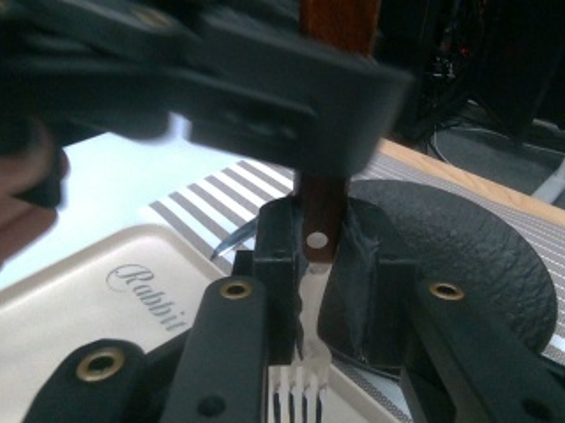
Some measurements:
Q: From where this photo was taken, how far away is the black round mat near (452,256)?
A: 314 millimeters.
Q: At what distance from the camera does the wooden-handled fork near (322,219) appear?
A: 85 millimeters.
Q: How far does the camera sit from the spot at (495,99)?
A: 1680 millimeters.
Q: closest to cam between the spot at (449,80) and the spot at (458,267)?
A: The spot at (458,267).
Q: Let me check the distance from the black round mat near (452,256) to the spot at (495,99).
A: 1666 millimeters.
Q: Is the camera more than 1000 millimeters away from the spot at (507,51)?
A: Yes.
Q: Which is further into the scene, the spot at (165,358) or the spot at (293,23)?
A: The spot at (293,23).
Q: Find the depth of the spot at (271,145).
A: 71 millimeters.
